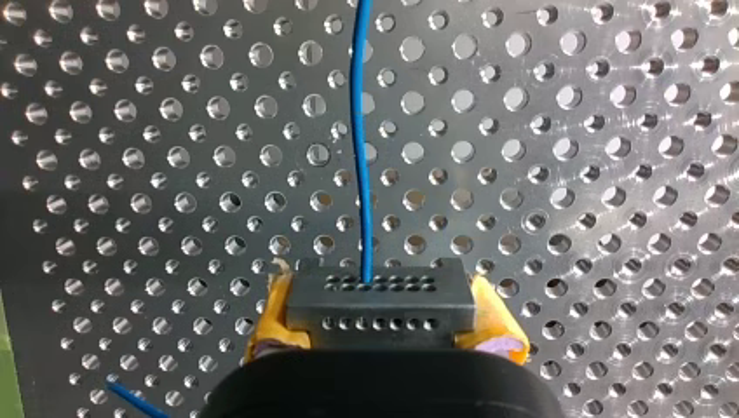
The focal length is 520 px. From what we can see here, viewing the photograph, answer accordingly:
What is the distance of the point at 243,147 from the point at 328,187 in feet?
0.130

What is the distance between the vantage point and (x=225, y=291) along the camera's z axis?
24.2 cm

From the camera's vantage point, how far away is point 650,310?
8.98 inches

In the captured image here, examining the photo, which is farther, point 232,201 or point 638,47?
point 232,201

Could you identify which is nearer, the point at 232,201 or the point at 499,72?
the point at 499,72

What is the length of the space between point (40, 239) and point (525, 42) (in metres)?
0.228

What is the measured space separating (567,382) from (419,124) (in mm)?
136

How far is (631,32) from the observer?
19.6 cm

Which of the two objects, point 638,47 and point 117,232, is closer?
point 638,47

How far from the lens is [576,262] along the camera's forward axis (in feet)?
0.737

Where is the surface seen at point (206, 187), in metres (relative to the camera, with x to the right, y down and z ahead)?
(-0.072, -0.016, 0.228)

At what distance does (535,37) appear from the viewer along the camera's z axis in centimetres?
19.9

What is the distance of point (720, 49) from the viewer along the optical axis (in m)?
0.195

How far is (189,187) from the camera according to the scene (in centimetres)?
22.9

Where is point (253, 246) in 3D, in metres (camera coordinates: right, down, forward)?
(-0.053, 0.010, 0.235)

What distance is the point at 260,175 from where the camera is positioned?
0.736 ft

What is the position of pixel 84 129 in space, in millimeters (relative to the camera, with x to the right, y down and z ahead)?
(-123, -40, 225)

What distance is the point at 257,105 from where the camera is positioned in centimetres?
21.6

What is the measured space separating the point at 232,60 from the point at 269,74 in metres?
0.016

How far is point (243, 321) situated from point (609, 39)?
19.6 cm

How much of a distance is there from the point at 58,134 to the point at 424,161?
6.22 inches
